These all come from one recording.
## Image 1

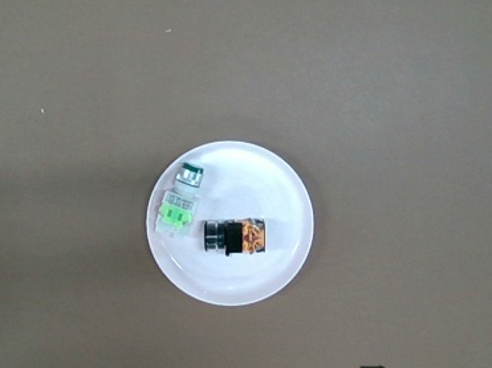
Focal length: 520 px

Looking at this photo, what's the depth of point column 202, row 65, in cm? 56.6
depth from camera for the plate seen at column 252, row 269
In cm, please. 58.4
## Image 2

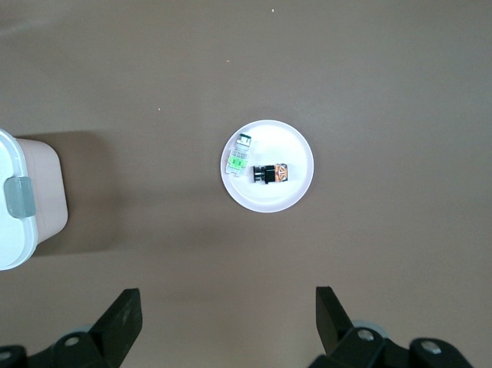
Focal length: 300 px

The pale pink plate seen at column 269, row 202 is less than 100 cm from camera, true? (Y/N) Y
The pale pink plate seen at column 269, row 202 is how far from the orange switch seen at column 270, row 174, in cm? 6.3
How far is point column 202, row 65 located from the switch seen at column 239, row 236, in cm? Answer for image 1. 19.2
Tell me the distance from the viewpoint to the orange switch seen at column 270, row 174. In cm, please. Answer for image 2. 58.7
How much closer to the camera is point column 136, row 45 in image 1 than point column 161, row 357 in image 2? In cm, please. 9.9
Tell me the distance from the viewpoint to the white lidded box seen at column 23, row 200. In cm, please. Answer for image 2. 46.6
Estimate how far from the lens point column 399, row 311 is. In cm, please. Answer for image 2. 63.9
